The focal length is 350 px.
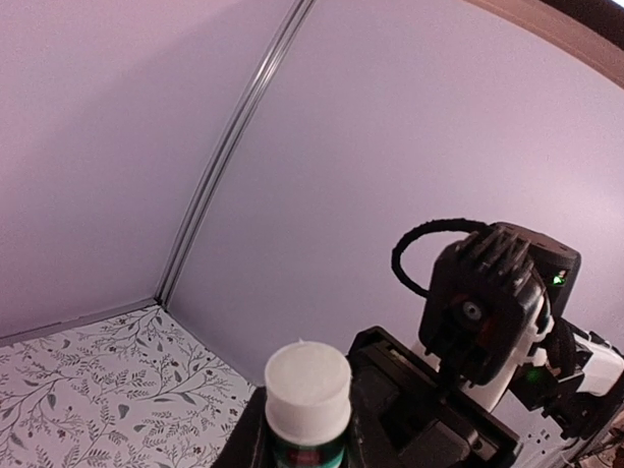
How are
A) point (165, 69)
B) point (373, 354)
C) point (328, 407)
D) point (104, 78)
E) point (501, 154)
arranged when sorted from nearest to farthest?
point (328, 407), point (373, 354), point (104, 78), point (165, 69), point (501, 154)

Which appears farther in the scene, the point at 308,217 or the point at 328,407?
the point at 308,217

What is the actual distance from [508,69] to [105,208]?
796mm

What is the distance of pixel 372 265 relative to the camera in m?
0.657

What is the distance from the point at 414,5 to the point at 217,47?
41.6cm

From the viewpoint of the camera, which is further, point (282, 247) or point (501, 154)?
point (282, 247)

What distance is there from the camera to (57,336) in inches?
19.38

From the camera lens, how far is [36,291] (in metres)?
0.462

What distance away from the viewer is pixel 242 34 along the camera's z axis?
590 millimetres

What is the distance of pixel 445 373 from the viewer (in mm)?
142

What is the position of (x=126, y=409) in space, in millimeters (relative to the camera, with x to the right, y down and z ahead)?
(-296, 285, 456)

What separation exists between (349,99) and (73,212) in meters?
0.552

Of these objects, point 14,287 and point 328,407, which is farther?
point 14,287

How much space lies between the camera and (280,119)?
705 mm

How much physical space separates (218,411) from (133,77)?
0.585 m

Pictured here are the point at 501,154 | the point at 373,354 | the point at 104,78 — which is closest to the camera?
the point at 373,354

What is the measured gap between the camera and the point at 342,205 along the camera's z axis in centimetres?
67.0

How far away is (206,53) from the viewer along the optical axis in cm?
54.4

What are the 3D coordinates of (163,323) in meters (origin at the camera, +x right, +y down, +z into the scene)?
(-0.332, 0.201, 0.714)

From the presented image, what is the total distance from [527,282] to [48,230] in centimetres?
59.6

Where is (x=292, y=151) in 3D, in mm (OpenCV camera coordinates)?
(-40, -170, 699)

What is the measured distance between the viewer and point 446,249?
0.101 m

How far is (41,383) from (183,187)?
18.92 inches
